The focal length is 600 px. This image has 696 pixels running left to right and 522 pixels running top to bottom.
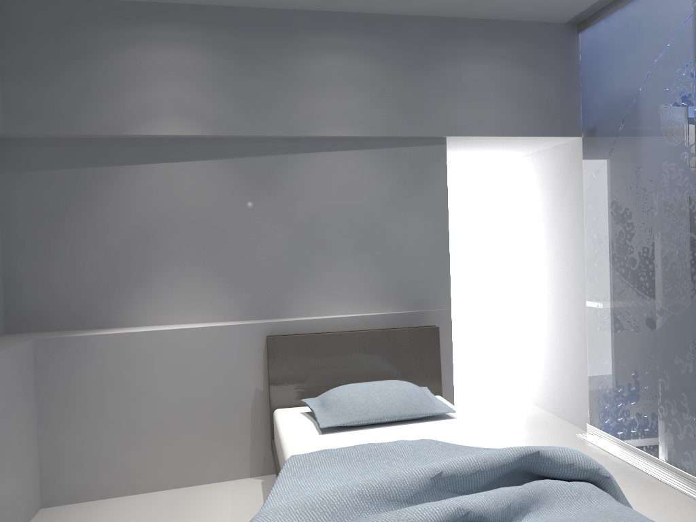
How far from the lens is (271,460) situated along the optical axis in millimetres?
3544

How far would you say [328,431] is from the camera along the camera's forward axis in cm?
295

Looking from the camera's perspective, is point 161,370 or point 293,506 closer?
point 293,506

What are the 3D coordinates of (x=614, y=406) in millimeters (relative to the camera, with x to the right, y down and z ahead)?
(1666, 906, 3764)

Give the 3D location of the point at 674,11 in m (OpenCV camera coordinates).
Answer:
(1.70, -1.30, 3.13)

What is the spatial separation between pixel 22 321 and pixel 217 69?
1.82 meters

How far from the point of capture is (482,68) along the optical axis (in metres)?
3.86

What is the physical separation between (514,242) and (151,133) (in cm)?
306

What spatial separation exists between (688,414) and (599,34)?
2310 mm

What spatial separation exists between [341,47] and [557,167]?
181cm

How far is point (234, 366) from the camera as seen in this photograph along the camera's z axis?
347 cm

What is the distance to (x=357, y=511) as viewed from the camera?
1899 millimetres

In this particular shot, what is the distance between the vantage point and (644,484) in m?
3.22

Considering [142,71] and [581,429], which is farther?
[581,429]

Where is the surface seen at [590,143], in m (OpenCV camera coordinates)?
(1.57, -0.76, 3.90)

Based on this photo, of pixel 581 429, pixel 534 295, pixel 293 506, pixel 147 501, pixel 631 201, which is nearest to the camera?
pixel 293 506

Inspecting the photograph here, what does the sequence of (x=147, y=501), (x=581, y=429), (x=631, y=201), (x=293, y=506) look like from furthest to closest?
1. (x=581, y=429)
2. (x=631, y=201)
3. (x=147, y=501)
4. (x=293, y=506)

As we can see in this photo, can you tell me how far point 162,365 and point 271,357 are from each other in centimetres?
60

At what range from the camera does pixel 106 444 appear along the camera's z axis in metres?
3.27

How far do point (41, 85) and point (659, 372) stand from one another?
12.3 feet

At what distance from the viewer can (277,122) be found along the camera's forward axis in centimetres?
358

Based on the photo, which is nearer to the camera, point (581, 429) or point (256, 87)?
point (256, 87)

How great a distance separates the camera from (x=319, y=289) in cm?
372
